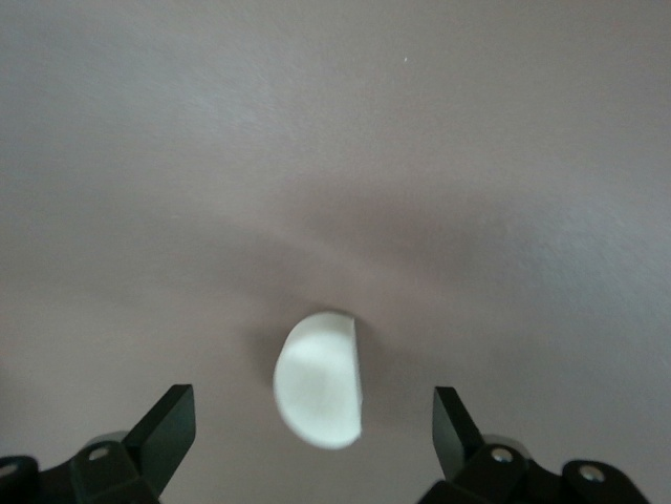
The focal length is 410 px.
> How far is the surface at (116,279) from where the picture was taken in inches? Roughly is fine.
Around 9 inches
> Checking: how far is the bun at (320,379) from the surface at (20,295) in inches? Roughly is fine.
Around 7 inches
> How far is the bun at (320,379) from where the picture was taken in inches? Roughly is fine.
Around 8 inches
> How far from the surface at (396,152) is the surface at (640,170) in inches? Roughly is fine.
Around 5 inches
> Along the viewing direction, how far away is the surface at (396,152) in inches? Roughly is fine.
Around 8 inches
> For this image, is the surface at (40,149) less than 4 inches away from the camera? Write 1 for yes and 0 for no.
0
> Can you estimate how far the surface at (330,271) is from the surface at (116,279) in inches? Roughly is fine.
Around 5 inches
